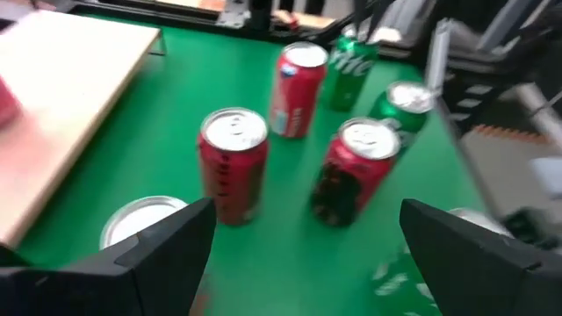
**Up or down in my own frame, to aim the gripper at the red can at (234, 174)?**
down

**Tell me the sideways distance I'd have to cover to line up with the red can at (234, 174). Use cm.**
left 5.3 centimetres

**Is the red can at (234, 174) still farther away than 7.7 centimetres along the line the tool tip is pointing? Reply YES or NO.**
YES

